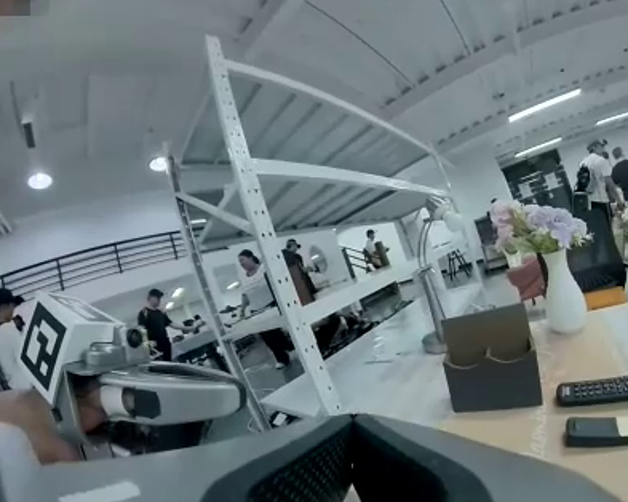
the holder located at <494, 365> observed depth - 0.294 m.
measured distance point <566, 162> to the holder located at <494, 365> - 6.767 m.
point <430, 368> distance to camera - 0.530 m.
